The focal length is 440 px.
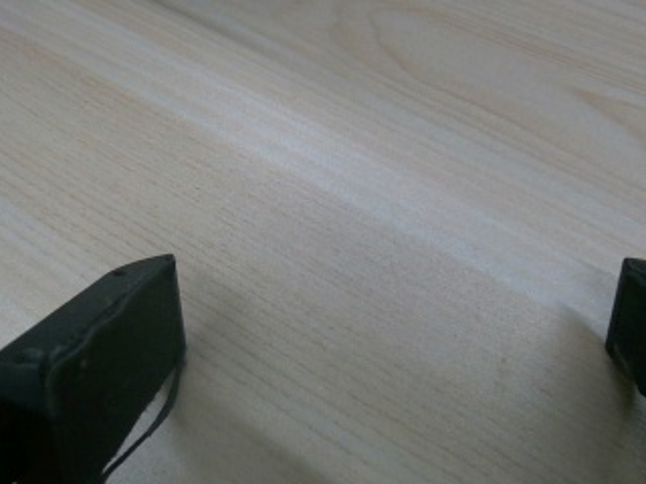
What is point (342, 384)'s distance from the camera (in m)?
0.10

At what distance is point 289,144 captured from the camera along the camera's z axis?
0.12 meters

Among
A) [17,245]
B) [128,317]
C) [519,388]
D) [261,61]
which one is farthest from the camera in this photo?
[261,61]

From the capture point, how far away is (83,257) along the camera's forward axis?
113 mm

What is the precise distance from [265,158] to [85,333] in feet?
0.24

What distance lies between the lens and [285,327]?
0.333 ft

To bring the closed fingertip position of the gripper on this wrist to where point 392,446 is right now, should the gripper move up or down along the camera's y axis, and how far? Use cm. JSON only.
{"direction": "down", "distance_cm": 3.5}

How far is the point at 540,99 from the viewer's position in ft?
0.42

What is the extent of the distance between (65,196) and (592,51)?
16.4 cm

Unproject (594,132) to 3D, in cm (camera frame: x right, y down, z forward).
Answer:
(7.8, -3.2, 12.1)

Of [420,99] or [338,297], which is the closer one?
[338,297]

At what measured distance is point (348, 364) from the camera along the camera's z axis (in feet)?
0.32

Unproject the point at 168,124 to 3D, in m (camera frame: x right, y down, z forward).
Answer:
(-0.045, -0.034, 0.131)

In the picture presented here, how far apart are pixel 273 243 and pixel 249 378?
3.3 centimetres

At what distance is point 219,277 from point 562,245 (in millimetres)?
85

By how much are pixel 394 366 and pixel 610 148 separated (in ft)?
0.29

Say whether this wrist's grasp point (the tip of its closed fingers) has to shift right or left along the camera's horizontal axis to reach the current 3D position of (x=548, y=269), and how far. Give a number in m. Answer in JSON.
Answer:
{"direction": "right", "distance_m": 0.038}

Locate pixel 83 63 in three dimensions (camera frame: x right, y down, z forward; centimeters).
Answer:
(-7.6, -5.7, 14.5)

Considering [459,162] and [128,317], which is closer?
[128,317]

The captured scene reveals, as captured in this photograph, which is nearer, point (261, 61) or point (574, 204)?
point (574, 204)

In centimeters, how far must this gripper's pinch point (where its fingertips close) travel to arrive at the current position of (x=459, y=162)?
3.6

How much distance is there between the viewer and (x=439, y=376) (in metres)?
0.09

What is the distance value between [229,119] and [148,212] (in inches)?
1.41

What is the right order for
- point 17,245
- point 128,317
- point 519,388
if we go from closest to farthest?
point 128,317 → point 519,388 → point 17,245

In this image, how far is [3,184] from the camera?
0.12 metres

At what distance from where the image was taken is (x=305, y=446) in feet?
0.29

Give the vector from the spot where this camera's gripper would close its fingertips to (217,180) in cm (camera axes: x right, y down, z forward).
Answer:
(-4.5, -2.3, 1.0)
